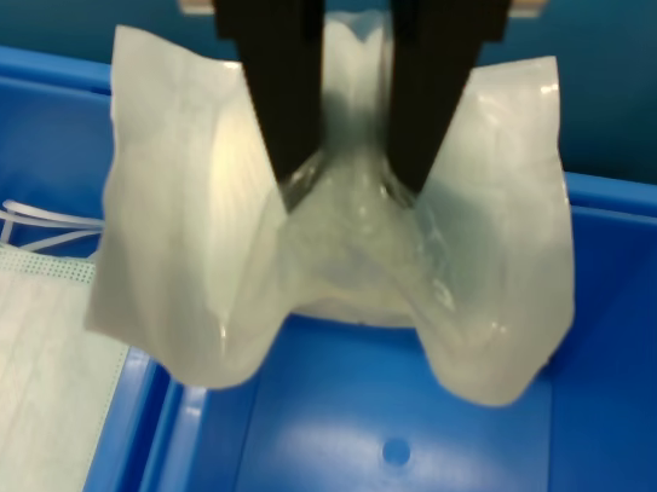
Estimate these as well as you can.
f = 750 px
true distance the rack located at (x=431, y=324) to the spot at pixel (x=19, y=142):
not found
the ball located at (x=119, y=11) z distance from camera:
not in this picture
depth of the spot at pixel (x=351, y=451):
32.2 cm
measured depth of the spot at pixel (x=225, y=394):
24.2 cm
measured distance the bin located at (x=391, y=446) to the spot at pixel (x=156, y=393):
14.5 cm
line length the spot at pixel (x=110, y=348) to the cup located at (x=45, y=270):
no cup in this image
